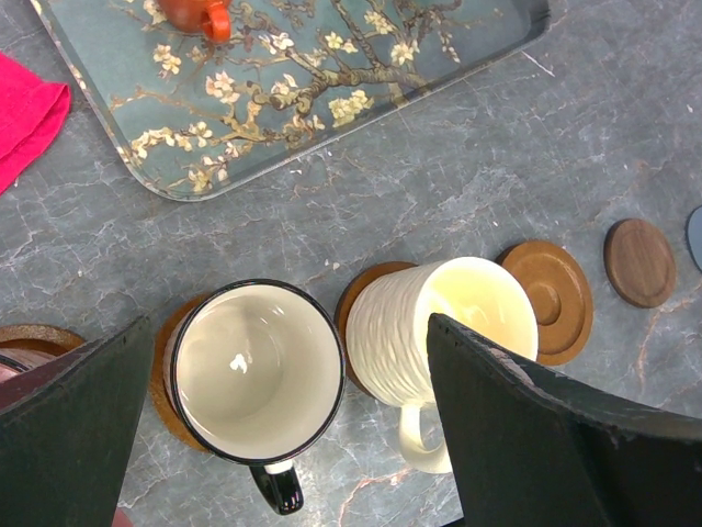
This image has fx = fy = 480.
Input: Advance the TCP 6 inches along its approach direction: would it remain short of the black-rimmed white cup at (x=252, y=357)? Write 1 for yes and 0 for no.
Output: 0
Input: After a 8 inches push forward along its pointing axis, is the end effector still shy of the orange-brown coaster at (x=359, y=282)? Write 1 for yes and 0 for no.
Output: 0
Input: The black-rimmed white cup at (x=252, y=357), left or right of the fingertips, and how much (inches)?
Output: Left 1.0 inches
Input: how far ahead of the gripper tips is the tray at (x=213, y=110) along its axis
Report lengths in inches.
Output: 9.2 inches
Input: How should I move, left or right, to get my gripper in line with the orange-brown coaster at (x=359, y=282)?
Output: Right
